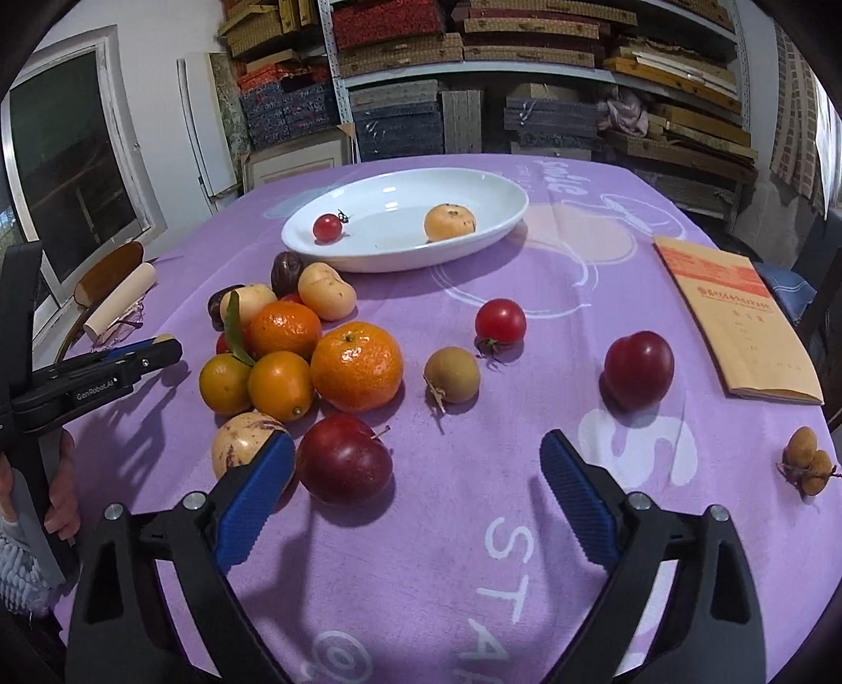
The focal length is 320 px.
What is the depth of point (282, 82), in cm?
113.1
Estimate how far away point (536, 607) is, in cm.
8.9
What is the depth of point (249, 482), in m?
0.075
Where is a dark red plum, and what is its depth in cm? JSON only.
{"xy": [345, 458], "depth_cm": 11.6}
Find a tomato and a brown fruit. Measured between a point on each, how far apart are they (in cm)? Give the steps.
Tomato: at (500, 321), depth ~ 17.6 cm
Brown fruit: at (451, 374), depth ~ 15.7 cm
Gap in the image plane ~ 4.0 cm
Depth gap = 17.6 - 15.7 = 1.9 cm
Total distance = sqrt(gap in the image plane**2 + depth gap**2) = sqrt(4.0**2 + 1.9**2) = 4.4 cm
